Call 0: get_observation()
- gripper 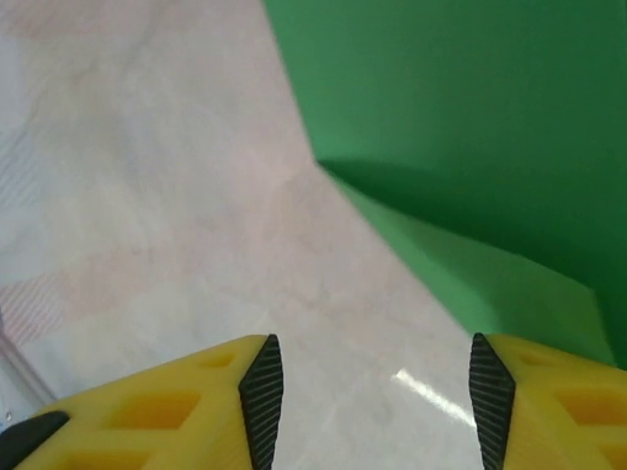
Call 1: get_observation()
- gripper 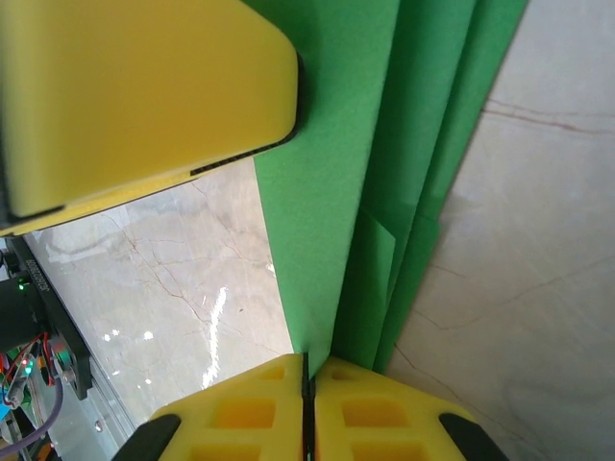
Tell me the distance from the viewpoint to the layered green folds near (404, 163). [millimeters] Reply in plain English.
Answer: The layered green folds near (404, 163) sits about 64mm away.
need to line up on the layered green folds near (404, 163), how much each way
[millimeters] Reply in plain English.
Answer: 16mm right and 55mm up should do it.
